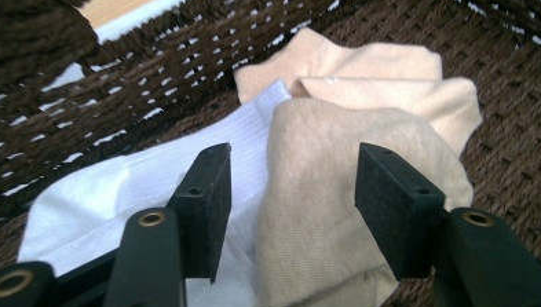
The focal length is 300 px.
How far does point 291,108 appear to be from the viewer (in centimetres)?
13.2

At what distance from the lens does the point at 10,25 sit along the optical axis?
0.11 metres

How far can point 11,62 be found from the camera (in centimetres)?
11.4

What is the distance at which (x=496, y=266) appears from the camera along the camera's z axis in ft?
0.17

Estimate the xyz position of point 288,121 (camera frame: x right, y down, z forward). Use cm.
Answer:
(0.8, -1.4, 12.8)

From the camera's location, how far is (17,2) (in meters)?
0.10

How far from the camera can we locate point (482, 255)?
0.06 meters

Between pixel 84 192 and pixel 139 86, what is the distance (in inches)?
2.41

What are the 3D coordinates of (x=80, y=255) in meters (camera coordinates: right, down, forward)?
(-0.078, 0.042, 0.121)

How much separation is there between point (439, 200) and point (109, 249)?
12.0 cm

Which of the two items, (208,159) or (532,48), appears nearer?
(208,159)

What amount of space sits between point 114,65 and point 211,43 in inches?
2.04

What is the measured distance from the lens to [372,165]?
88 mm

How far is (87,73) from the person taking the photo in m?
0.13

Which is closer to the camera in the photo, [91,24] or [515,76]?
[91,24]

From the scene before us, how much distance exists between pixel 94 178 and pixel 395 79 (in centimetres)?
16.8

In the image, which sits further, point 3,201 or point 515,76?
point 515,76
